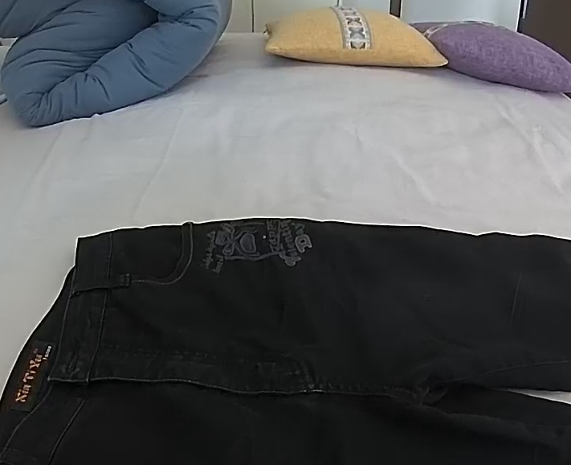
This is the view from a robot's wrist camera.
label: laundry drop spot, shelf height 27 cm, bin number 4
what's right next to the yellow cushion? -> A purple cushion is right next to it.
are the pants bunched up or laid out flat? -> They're laid out flat.
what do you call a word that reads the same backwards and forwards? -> a palindrome
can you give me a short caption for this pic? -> Black pants laid out on a white sheet, with cushions and a blue quilt behind them.
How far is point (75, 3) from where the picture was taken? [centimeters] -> 81.7cm
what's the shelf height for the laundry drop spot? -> The shelf height is 27 cm.
